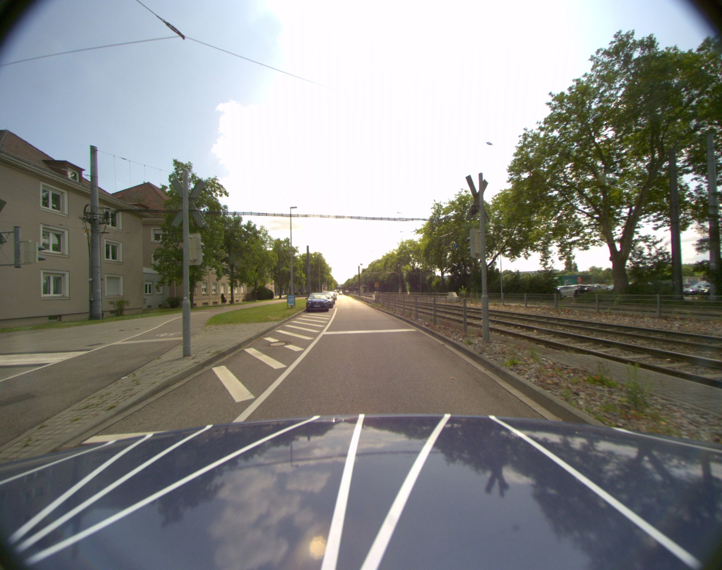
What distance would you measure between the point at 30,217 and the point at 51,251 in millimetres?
2478

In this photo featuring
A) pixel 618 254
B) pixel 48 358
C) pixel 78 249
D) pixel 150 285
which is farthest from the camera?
pixel 150 285

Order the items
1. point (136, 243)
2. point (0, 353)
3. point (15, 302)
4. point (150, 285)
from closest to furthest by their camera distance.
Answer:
point (0, 353) < point (15, 302) < point (136, 243) < point (150, 285)

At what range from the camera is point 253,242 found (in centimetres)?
3853

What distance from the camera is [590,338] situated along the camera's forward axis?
9086 millimetres

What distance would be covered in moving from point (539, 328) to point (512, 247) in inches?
1141

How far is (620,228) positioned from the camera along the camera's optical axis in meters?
28.6

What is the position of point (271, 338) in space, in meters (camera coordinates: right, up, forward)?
(-3.37, -1.89, 9.42)

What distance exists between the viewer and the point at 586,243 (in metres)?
27.7

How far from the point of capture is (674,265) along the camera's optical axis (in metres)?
18.2

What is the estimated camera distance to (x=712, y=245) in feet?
52.5

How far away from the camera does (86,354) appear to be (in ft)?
24.1

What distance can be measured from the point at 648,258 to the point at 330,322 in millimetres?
24757

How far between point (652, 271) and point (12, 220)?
42903 mm

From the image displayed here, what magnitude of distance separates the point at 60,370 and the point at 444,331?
1062cm

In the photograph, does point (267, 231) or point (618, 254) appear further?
point (267, 231)

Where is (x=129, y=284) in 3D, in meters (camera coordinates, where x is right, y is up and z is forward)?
(-21.77, 0.36, 23.65)

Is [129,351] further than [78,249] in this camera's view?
No

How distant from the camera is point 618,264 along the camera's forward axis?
21.6 meters

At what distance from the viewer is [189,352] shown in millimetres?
6376

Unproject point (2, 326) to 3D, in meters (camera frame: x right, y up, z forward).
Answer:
(-20.89, -2.26, 14.71)

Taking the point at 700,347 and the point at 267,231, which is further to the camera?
the point at 267,231

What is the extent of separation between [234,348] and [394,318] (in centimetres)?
953
